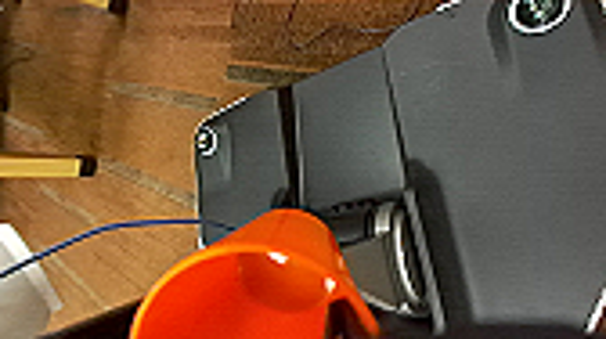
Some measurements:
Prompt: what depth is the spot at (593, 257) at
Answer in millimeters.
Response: 344 millimetres.

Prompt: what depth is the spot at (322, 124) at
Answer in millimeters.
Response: 555 millimetres.

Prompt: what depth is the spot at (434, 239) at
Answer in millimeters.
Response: 398 millimetres.

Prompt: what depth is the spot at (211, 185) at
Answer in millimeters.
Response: 639 millimetres.

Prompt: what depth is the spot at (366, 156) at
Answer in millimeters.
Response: 501 millimetres.

